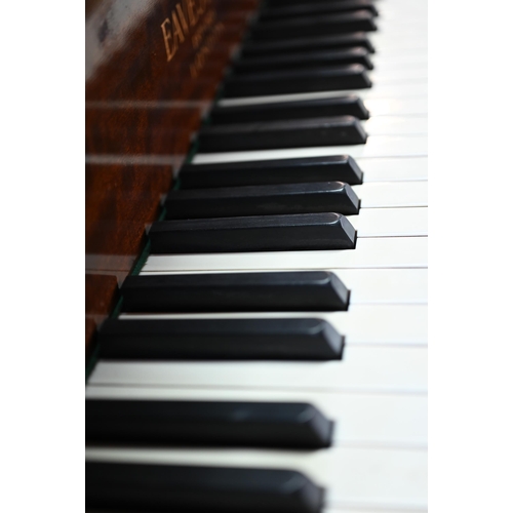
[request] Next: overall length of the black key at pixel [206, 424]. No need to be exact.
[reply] 3 inches
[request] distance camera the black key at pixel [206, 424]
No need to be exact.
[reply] 16 inches
